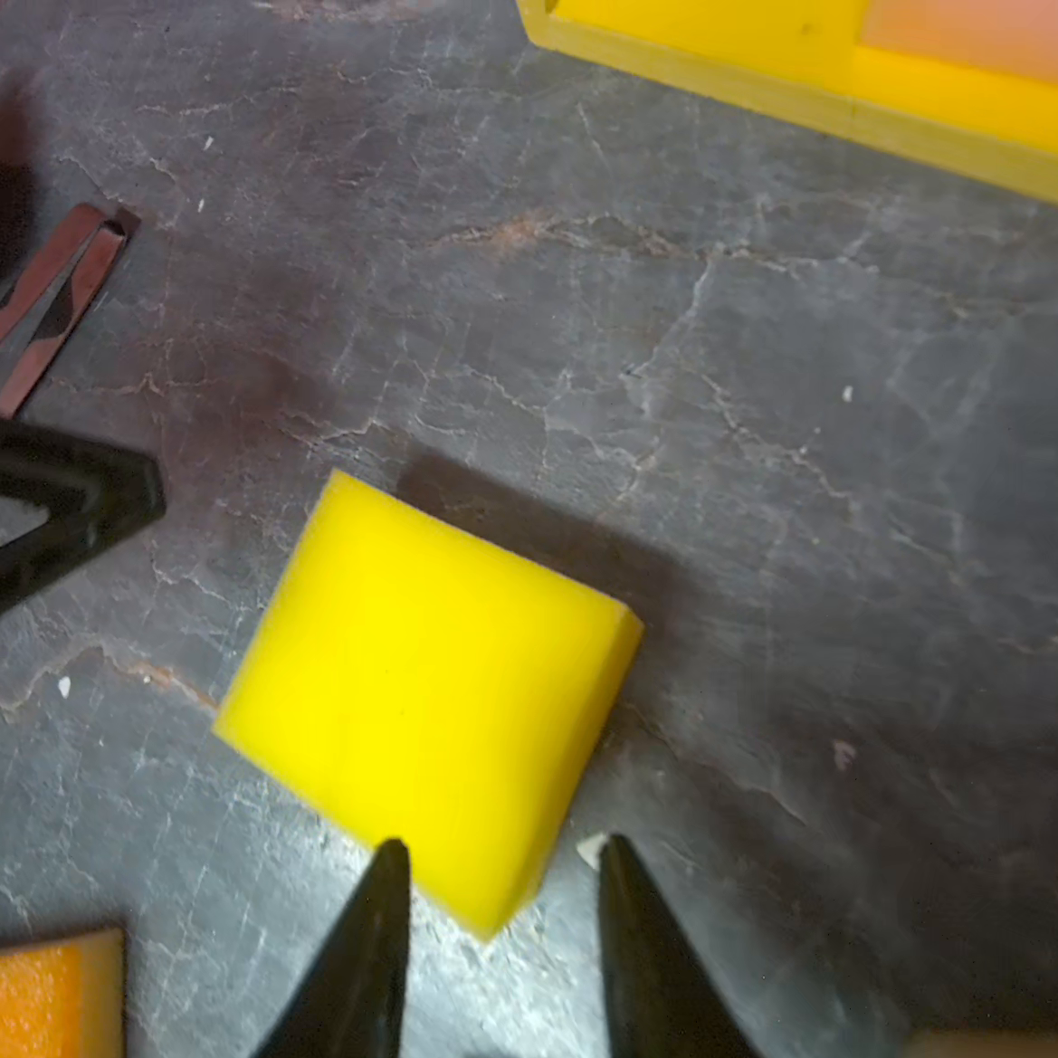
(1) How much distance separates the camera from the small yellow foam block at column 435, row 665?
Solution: 13.9 cm.
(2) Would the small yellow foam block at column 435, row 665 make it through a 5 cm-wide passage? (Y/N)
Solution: N.
